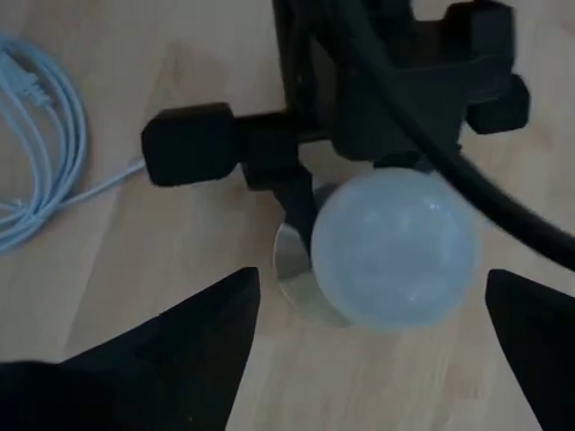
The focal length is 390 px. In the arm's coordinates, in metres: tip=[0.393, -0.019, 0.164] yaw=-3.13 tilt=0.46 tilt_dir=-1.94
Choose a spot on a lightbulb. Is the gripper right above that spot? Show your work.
Lightbulb: pixel (392, 261)
Spot straight below the gripper: (348, 275)
Error right in the image ≈ 0.016 m
Error up in the image ≈ 0.005 m
Image right, in the arm's axes = (cos(yaw), sin(yaw)) = (cos(-3.13), sin(-3.13)) = (-1.000, -0.012)
Image up, in the arm's axes = (-sin(yaw), cos(yaw)) = (0.012, -1.000)
Move = error right * image right + error up * image up = 0.016 * (-1.000, -0.012) + 0.005 * (0.012, -1.000) = (-0.016, -0.005) m
Target = tip + move = (0.393, -0.019) + (-0.016, -0.005) = (0.377, -0.024) m
Length of the move = sqrt((-0.016)^2 + (-0.005)^2) = 0.017 m
Lined up (within 0.02 m)? 0.017 < 0.02, so yes
